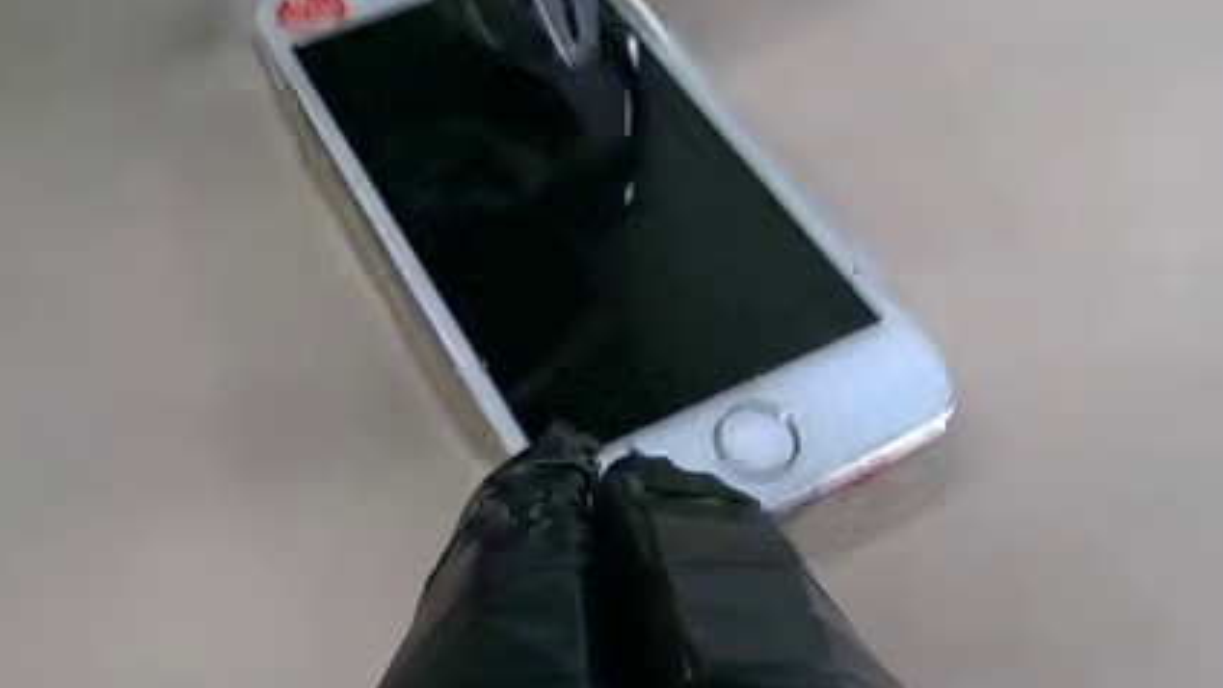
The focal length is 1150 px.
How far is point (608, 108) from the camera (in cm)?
17.5
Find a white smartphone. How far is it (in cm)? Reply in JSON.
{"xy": [724, 339], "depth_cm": 15.6}
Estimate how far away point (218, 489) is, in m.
0.155
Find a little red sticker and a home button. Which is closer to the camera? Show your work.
Little red sticker: at (313, 7), depth ≈ 18.8 cm
Home button: at (756, 440), depth ≈ 14.8 cm
Comparison: 14.8 < 18.8
Answer: home button
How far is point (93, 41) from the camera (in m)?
0.192
